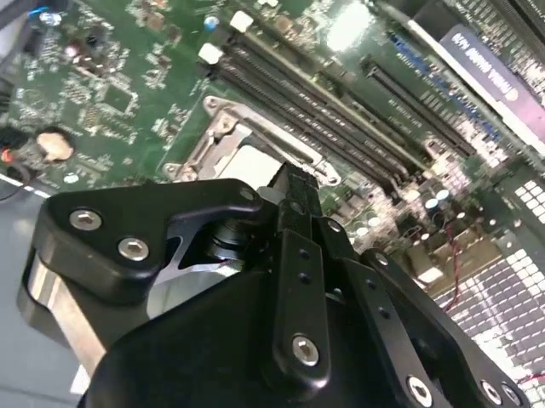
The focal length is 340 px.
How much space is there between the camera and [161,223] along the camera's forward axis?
84 mm

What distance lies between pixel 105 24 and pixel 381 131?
0.16m

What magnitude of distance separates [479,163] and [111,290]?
0.775 ft

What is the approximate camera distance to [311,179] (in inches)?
6.32

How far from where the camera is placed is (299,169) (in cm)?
16.2

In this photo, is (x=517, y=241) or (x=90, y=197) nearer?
(x=90, y=197)

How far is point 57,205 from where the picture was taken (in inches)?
2.86

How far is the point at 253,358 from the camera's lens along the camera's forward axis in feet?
0.22

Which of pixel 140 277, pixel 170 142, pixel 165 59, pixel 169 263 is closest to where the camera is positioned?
pixel 140 277

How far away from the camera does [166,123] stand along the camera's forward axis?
0.20 m

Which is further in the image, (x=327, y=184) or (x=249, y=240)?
(x=327, y=184)

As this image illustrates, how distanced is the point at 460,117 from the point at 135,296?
0.679ft

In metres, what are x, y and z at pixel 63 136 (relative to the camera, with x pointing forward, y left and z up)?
(0.205, 0.128, 0.040)

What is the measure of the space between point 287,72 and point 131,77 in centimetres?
8.7

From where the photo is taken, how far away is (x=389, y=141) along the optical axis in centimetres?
21.0

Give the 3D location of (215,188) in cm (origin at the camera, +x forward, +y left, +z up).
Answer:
(10.9, 1.8, 0.4)

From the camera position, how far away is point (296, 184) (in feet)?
0.48

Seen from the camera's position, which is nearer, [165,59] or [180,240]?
[180,240]

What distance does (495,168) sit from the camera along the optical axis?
227 mm

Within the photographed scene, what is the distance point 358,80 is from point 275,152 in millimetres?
65

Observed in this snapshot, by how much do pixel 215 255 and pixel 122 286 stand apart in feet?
0.14

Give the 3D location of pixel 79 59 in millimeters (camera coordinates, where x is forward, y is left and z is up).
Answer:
(168, 97, 72)

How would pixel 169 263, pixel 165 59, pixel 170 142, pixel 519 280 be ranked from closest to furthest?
pixel 169 263 < pixel 165 59 < pixel 170 142 < pixel 519 280
